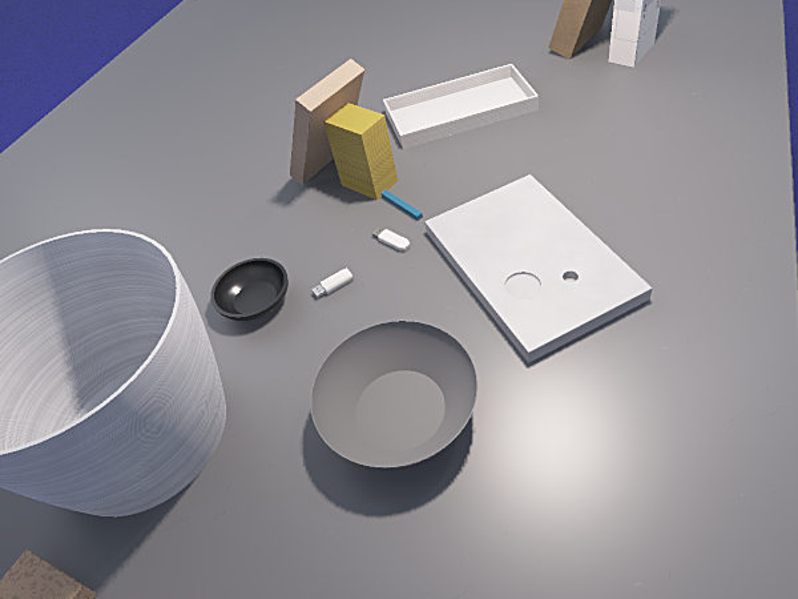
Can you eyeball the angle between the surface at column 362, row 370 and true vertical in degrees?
47
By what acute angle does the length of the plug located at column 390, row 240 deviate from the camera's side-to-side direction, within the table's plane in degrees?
40
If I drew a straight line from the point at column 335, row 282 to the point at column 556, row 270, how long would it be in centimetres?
24.2
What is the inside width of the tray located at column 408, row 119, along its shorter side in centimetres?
9.2
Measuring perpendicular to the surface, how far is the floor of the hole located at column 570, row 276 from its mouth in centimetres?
1.0
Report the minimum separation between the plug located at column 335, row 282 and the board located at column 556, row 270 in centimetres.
10.5
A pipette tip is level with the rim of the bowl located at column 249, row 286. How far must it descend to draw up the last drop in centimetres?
2.0
